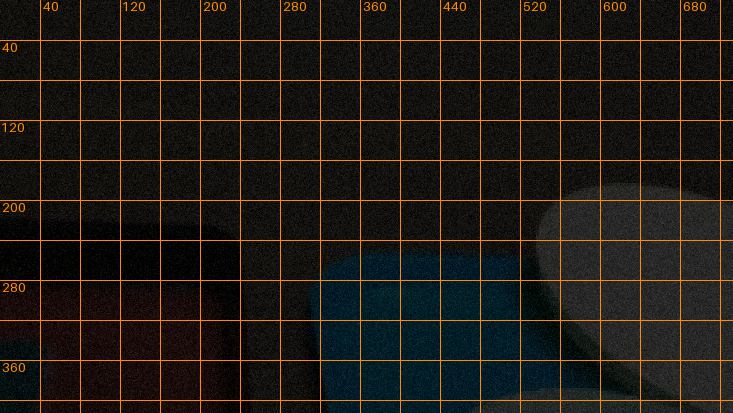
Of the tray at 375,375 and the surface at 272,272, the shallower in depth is the tray at 375,375.
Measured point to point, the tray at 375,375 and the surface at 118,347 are 125 millimeters apart.
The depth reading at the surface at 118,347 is 324 millimeters.
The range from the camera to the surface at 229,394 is 307 millimeters.
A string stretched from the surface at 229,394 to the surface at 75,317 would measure 94 millimeters.
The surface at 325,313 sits 364 millimeters from the camera.
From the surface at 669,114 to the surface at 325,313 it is 453 millimeters.
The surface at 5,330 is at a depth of 318 millimeters.
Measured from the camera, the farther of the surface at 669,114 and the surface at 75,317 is the surface at 669,114.
